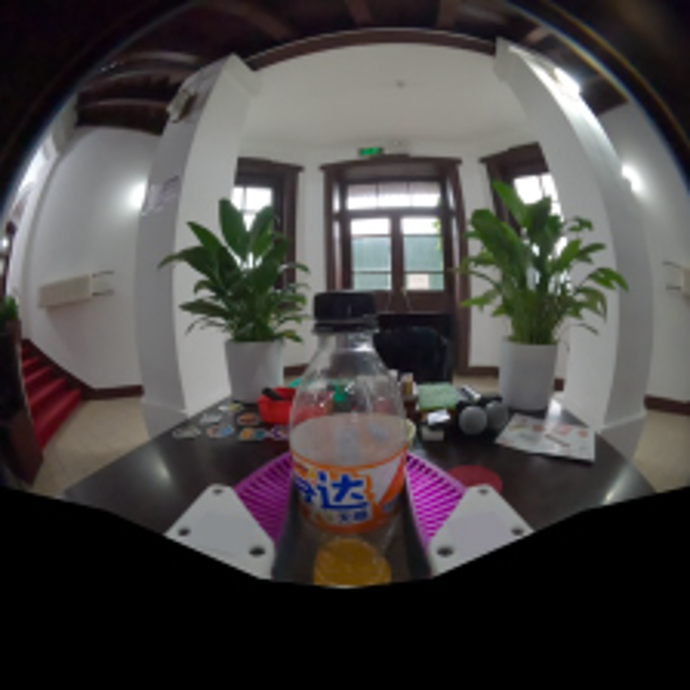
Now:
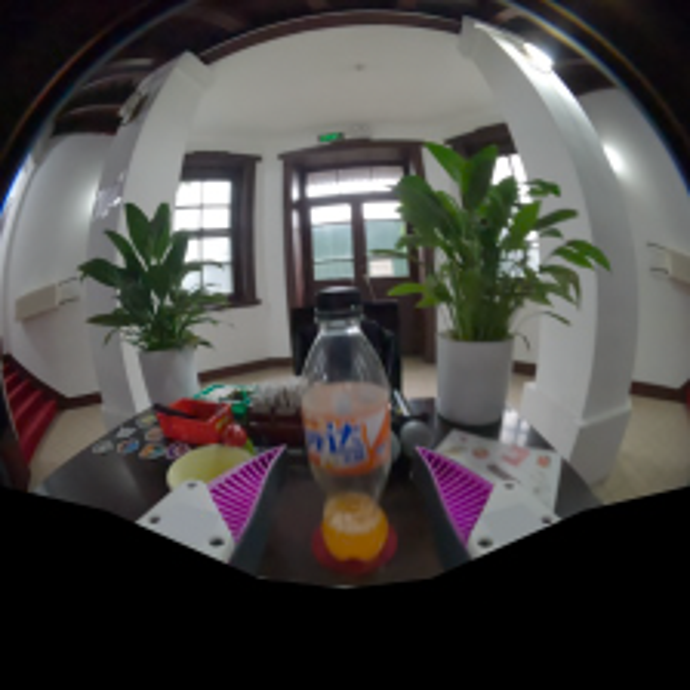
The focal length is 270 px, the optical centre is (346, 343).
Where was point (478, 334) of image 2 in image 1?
[533, 338]
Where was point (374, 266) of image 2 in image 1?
[411, 279]
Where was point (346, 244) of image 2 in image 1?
[384, 257]
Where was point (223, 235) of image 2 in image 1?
hidden
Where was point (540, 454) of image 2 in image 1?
[580, 429]
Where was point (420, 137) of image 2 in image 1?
[456, 155]
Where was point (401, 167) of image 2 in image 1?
[438, 184]
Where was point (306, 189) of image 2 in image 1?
[346, 201]
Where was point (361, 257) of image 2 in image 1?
[399, 270]
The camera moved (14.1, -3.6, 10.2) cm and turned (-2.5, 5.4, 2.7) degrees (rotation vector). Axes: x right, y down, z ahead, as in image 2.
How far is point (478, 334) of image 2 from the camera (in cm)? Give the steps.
Match in image 1: (533, 338)
Lens distortion: too large to triangulate
Depth ~ 46.2 cm
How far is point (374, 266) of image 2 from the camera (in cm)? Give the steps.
Match in image 1: (411, 279)
Lens distortion: small
Corrected for the turn = (411, 279) rotated by (2.5, -5.4, -2.7) degrees = (382, 265)
Shift in x = 382 - 374 = 8 px, too small to triangulate
Depth ~ 352.2 cm
